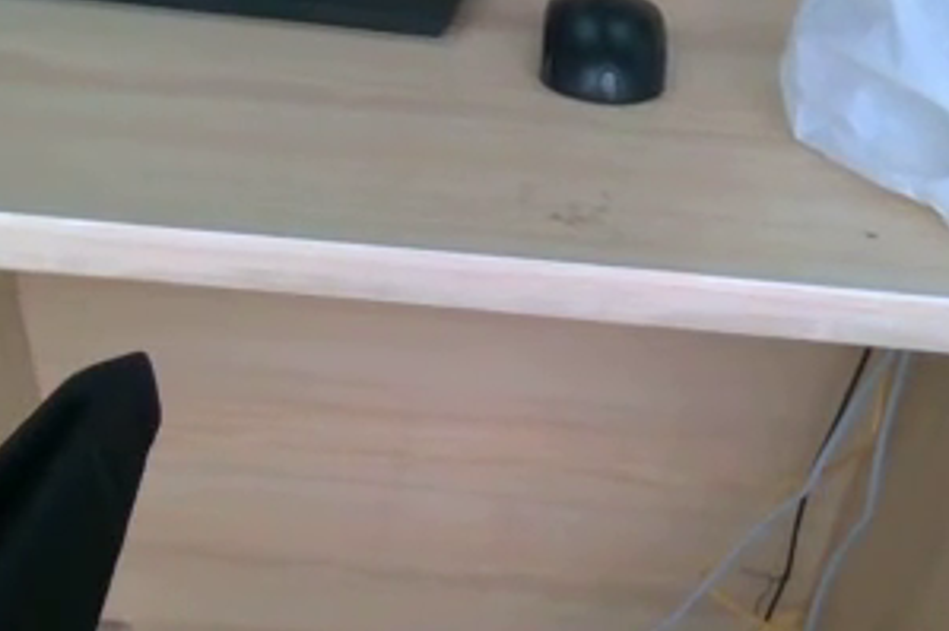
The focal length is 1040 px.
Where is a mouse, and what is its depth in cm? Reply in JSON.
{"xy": [601, 30], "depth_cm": 39.4}
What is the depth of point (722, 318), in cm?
30.2
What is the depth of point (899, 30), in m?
0.330
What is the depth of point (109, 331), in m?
0.844
